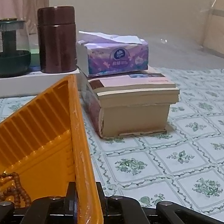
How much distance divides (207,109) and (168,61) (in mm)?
500

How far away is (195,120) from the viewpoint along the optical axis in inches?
20.57

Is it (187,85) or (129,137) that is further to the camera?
(187,85)

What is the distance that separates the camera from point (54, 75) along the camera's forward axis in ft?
1.986

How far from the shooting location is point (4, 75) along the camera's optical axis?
58.5 cm

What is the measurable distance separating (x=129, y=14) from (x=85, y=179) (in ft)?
5.007

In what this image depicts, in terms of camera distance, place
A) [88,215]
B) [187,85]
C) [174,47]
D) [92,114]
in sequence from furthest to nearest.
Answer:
[174,47] → [187,85] → [92,114] → [88,215]

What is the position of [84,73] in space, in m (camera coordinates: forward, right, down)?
(0.474, -0.058, -0.082)

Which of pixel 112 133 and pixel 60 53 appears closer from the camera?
pixel 112 133

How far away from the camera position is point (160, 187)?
323mm

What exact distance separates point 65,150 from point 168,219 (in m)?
0.207

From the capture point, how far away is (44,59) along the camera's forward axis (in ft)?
2.033

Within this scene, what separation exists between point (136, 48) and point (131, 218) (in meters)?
0.411

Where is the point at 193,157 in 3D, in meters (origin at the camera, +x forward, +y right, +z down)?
(0.397, 0.152, 0.080)

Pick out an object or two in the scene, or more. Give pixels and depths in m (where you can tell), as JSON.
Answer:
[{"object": "maroon canister", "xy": [57, 40], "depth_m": 0.591}, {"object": "green glass pot", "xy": [8, 50]}, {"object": "orange tray", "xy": [36, 141], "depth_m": 0.321}, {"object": "purple tissue box", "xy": [115, 56], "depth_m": 0.438}, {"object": "white box", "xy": [24, 84], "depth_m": 0.586}]

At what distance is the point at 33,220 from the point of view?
0.069 m

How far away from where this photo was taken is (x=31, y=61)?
658 millimetres

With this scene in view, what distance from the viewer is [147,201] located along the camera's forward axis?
29.6 cm
